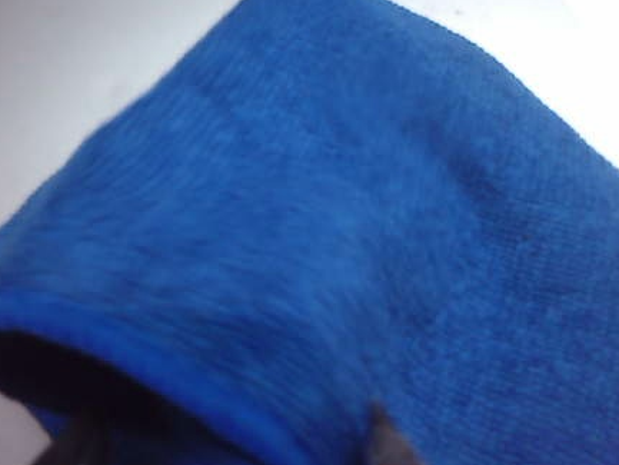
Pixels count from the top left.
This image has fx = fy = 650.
If the rag at [402, 253] and the lid at [46, 37] traded places in a tray, with the lid at [46, 37] moving to where the rag at [402, 253] is, which way in the image would the lid at [46, 37] move, left or right?
Options: right | left
Answer: right
Which way would you flick the rag at [402, 253], right or left from the camera's view, to widen its gap to the lid at [46, 37]?
Options: right | left
Answer: right
